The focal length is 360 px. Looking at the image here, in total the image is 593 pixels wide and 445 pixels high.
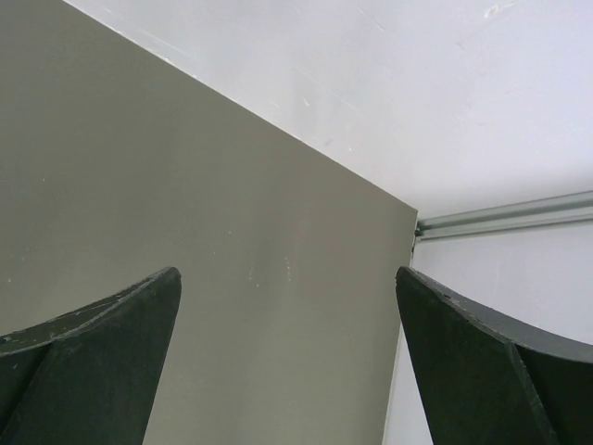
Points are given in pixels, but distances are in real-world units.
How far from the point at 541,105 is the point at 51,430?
39.4 cm

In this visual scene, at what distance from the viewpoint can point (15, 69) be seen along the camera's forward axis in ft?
1.012

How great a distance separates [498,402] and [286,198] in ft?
1.247

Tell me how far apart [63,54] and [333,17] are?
24.7 centimetres

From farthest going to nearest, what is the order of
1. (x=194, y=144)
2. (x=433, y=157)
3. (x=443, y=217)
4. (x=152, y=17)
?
(x=443, y=217), (x=433, y=157), (x=194, y=144), (x=152, y=17)

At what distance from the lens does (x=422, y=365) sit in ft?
0.393

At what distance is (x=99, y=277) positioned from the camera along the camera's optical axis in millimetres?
326

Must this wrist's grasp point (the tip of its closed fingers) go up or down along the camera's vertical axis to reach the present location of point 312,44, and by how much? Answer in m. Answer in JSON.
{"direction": "up", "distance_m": 0.180}

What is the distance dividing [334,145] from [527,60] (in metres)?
0.225

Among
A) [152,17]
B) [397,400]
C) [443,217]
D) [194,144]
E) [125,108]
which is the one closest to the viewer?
[152,17]

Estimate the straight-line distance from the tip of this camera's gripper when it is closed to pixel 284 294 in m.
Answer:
0.287

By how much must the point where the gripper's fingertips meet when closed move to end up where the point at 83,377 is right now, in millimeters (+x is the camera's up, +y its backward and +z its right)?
(-14, 68, -45)

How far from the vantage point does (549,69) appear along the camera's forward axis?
28.4cm

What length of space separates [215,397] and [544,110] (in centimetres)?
41.8

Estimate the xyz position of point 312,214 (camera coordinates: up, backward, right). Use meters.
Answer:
(0.014, -0.465, 0.021)

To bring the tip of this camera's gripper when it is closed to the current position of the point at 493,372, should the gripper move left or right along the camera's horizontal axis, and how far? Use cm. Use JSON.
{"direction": "right", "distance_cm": 4.6}

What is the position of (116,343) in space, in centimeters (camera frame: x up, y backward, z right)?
(-3.1, -9.6, -4.8)

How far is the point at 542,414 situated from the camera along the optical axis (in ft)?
0.205

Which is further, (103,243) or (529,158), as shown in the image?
(529,158)

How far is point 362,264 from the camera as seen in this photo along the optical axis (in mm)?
502

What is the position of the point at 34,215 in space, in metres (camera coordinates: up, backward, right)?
(0.009, -0.304, -0.222)

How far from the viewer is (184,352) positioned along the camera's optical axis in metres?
0.359

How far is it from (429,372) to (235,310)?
0.304m

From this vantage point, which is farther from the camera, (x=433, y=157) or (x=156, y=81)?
(x=433, y=157)

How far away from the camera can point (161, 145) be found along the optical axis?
1.213ft

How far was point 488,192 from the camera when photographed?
478 mm

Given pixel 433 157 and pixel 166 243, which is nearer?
pixel 166 243
